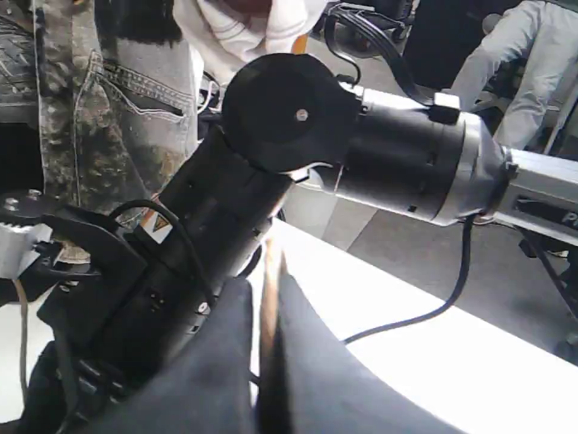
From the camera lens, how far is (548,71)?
289.9 centimetres

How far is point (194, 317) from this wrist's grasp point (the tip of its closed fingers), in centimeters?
15.2

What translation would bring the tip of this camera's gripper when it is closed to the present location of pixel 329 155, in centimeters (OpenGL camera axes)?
(2.6, 5.2, -13.6)

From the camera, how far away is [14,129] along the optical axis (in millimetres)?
518

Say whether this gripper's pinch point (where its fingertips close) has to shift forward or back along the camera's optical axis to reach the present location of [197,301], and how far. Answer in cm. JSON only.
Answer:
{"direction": "forward", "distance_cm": 14.1}

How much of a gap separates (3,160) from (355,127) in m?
0.422

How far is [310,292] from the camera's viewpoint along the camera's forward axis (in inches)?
27.78

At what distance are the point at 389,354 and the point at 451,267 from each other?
5.725 ft

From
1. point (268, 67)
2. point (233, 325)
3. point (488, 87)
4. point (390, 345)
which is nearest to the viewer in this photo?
point (233, 325)

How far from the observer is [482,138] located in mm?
271

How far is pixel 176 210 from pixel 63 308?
0.073m

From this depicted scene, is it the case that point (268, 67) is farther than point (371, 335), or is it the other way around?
point (371, 335)

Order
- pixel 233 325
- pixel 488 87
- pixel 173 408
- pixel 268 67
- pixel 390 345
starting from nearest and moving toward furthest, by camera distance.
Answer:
pixel 173 408 → pixel 233 325 → pixel 268 67 → pixel 390 345 → pixel 488 87

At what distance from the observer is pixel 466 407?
0.607m

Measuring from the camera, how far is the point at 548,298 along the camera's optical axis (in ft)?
7.468

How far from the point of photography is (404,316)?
0.705 meters

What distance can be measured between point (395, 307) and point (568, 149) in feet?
10.130

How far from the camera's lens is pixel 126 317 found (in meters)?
0.260

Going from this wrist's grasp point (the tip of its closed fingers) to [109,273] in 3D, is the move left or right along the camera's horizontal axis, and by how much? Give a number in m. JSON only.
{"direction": "left", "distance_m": 0.080}

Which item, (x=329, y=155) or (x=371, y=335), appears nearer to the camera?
(x=329, y=155)

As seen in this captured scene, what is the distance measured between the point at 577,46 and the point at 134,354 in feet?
10.548

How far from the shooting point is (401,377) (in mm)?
622

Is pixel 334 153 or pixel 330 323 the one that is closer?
pixel 334 153

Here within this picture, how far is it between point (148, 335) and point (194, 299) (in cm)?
2.8

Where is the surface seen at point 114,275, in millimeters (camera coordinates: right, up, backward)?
(-84, -28, -259)

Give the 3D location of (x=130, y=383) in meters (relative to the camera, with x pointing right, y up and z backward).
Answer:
(-0.074, -0.078, -0.256)

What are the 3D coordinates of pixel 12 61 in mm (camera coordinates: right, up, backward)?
(-255, 144, -481)
